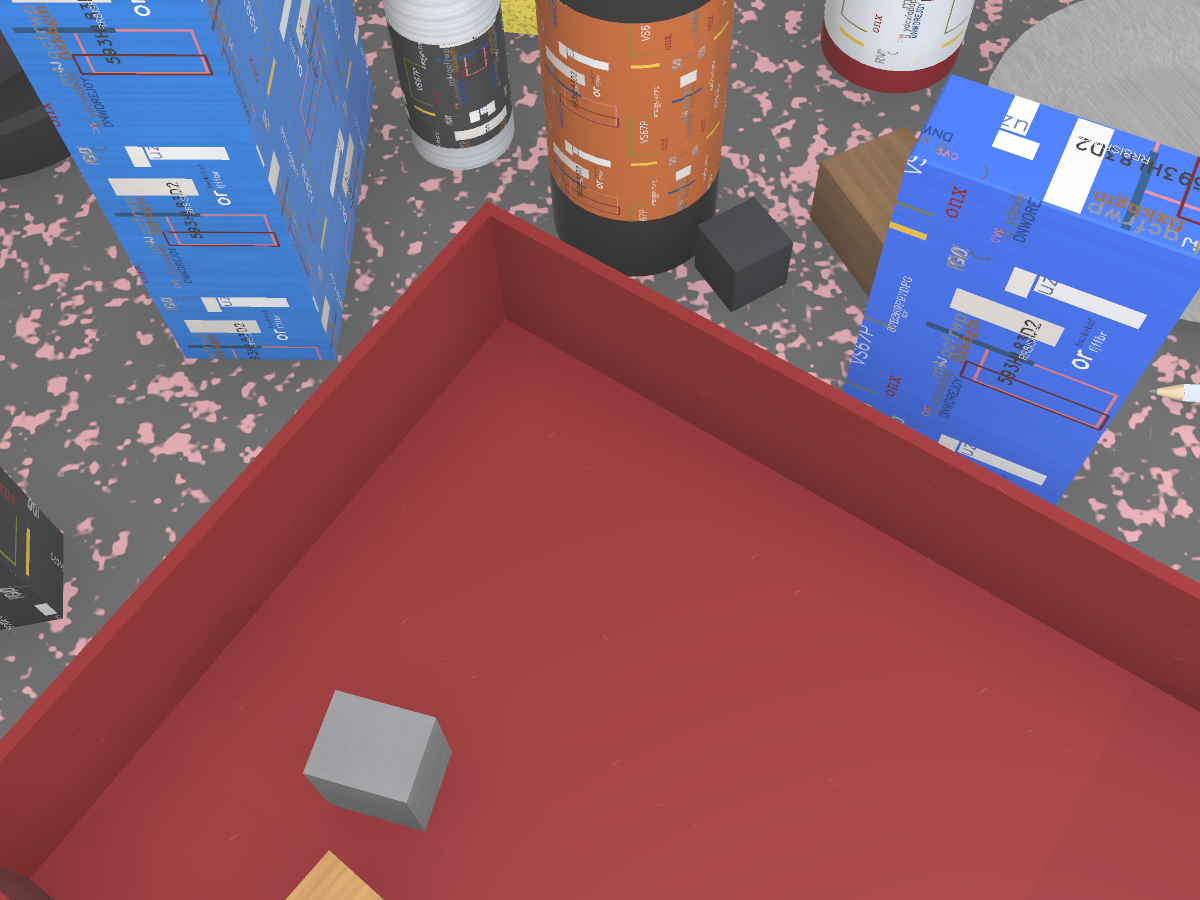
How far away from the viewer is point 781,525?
0.522 metres

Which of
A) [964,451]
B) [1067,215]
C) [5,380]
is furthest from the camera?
[5,380]

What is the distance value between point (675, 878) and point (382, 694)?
5.08 inches

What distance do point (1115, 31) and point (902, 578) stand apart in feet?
1.041

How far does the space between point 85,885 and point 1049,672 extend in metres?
0.363

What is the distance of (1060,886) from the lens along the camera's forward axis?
0.453m

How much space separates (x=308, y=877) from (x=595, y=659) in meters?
0.133

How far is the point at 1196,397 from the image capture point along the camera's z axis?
543mm

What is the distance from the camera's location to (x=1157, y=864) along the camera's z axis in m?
0.456

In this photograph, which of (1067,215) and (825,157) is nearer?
(1067,215)

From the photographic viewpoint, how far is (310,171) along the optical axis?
1.705 feet

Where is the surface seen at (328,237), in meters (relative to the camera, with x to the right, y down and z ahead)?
(-0.116, -0.091, 0.551)

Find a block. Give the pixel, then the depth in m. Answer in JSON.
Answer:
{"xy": [742, 254], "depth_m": 0.553}

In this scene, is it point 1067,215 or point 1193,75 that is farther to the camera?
point 1193,75

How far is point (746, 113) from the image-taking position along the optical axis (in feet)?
2.070

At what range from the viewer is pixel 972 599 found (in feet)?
1.657

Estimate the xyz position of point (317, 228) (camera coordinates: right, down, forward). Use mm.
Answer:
(-117, -91, 532)

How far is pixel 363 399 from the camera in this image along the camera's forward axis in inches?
19.52
